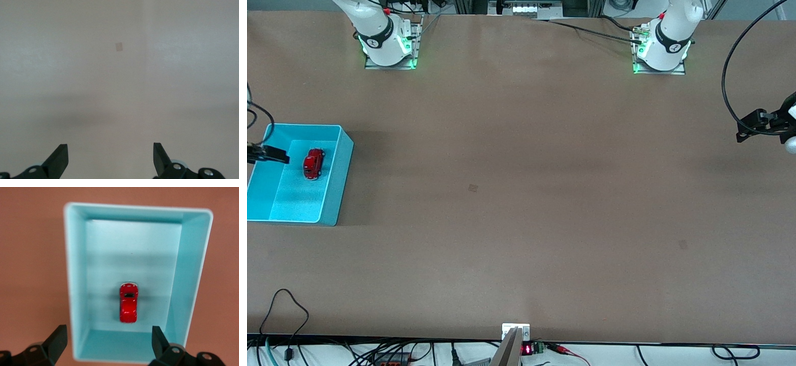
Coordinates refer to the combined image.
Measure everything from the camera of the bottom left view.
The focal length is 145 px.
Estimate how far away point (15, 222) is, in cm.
33.2
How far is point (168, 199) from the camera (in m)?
0.316
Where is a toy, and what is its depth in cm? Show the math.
Position in the image: (128, 306)
Edges: (128, 282), (128, 322)
Size in pixels = 322 − 282 = 40 px
Actual size ≈ 9.9 cm
Depth = focal length × actual size / size in pixels = 145 × 9.9 / 40 = 35.9 cm
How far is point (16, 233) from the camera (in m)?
0.339
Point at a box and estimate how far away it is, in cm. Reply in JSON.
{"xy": [186, 280], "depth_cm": 30.3}
